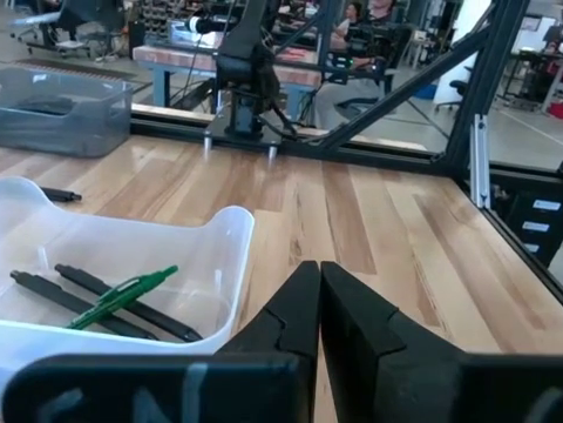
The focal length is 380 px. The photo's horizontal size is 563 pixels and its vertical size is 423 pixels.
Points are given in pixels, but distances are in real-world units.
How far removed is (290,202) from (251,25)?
0.275m

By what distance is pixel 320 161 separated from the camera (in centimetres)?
64.1

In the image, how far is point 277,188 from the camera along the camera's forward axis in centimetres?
52.2

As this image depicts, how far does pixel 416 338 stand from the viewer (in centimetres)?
6.4

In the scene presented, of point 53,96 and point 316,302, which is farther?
point 53,96

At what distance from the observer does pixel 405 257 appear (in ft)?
1.326

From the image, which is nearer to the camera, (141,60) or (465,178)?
(465,178)

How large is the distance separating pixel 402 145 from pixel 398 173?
107mm

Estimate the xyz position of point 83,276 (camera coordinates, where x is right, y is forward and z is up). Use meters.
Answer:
(-0.155, 0.300, -0.051)

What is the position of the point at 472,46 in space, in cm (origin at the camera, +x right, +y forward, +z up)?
(27.9, 54.8, 24.1)

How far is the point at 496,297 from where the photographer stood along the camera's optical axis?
1.185ft

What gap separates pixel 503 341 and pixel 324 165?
0.384 m

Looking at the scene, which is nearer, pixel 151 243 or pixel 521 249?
pixel 151 243

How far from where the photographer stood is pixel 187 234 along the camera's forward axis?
29.8cm

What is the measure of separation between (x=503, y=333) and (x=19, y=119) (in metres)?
0.610

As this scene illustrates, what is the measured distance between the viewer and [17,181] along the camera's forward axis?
0.272 meters

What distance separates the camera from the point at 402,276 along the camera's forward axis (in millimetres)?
373
